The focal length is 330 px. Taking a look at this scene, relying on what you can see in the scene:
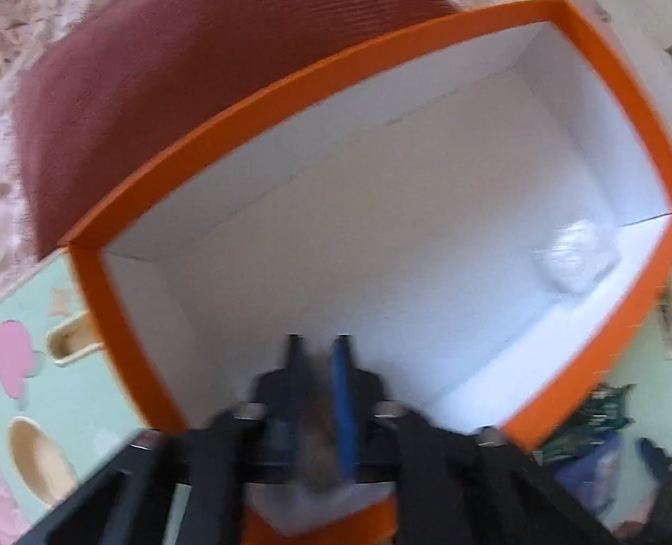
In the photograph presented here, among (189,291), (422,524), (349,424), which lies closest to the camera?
(422,524)

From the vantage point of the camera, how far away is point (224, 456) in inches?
2.39

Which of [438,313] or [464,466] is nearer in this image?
[464,466]

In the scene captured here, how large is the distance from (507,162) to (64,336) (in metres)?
0.240

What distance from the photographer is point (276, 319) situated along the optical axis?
130 millimetres

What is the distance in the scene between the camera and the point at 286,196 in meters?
0.134

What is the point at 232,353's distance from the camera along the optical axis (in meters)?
0.128

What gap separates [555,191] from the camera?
5.52 inches

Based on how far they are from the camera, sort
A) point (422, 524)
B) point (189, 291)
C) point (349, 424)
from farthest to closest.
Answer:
point (189, 291), point (349, 424), point (422, 524)

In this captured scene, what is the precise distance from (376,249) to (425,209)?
0.028 metres

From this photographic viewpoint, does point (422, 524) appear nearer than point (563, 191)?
Yes

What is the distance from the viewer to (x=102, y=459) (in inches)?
4.74

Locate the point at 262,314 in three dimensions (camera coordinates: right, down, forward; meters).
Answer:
(-0.029, 0.017, 0.130)

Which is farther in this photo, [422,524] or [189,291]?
[189,291]

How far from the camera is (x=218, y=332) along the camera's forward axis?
5.04 inches

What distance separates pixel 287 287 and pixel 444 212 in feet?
0.243

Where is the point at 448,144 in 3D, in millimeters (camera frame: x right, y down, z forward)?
(53, -59, 139)

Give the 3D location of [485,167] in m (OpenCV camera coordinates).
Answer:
(0.071, -0.049, 0.139)

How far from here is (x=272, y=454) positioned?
0.229ft

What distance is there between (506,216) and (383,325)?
0.252 feet

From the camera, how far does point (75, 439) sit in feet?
0.389

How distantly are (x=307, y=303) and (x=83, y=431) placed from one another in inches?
5.55
